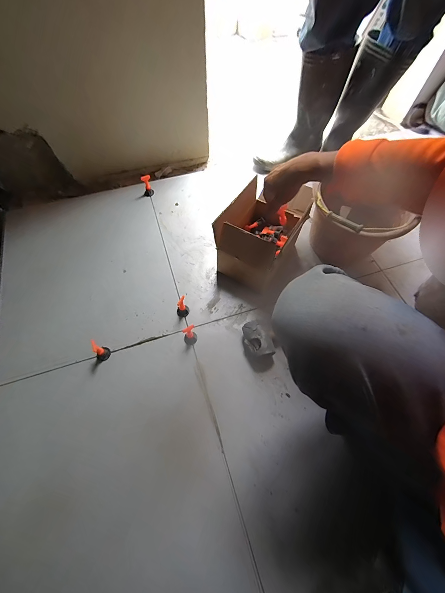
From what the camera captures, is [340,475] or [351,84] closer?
[340,475]

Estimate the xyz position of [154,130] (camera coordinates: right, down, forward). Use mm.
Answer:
(-249, -609, 948)

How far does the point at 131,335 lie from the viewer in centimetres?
68.7

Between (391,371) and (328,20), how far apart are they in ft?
2.635

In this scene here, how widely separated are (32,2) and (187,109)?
0.473m

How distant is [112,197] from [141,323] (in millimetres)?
519

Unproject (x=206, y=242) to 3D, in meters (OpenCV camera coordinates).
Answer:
(-0.051, -0.175, 0.828)

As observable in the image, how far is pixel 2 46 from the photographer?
756mm

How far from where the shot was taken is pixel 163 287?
2.460ft

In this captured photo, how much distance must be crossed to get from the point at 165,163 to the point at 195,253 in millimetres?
477

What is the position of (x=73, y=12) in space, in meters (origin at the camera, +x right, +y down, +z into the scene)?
(-0.417, -0.797, 0.723)

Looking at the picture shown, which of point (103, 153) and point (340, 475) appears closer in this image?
point (340, 475)

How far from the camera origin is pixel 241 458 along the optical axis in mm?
561

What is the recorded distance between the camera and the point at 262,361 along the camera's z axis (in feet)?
2.139

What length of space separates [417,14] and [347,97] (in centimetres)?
23.8

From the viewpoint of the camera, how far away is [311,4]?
1.966 feet

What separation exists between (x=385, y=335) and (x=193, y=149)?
3.307 ft

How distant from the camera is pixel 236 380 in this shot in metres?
0.635

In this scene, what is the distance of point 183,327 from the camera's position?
695mm

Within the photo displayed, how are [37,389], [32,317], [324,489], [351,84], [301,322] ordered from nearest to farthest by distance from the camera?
[301,322] → [324,489] → [37,389] → [32,317] → [351,84]

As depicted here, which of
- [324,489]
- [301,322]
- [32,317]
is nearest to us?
[301,322]

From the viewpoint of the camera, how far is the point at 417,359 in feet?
0.885

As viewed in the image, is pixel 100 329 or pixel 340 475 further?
pixel 100 329
